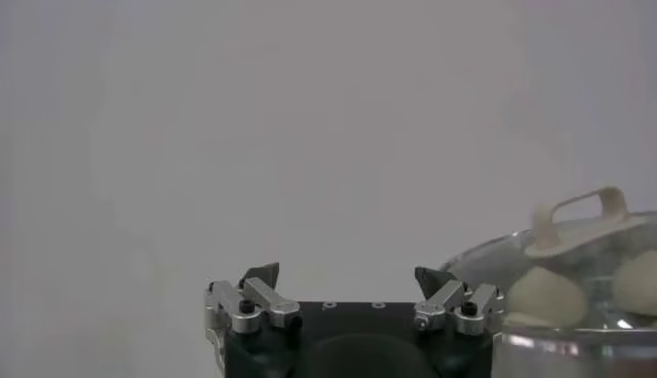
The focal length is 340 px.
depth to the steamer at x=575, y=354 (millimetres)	220
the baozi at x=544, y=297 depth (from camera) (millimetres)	342
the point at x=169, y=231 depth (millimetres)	624
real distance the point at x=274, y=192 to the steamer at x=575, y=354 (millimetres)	507
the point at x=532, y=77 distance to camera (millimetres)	683
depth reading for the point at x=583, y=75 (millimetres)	697
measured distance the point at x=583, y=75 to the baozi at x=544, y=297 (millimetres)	586
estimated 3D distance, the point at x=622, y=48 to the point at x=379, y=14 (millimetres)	525
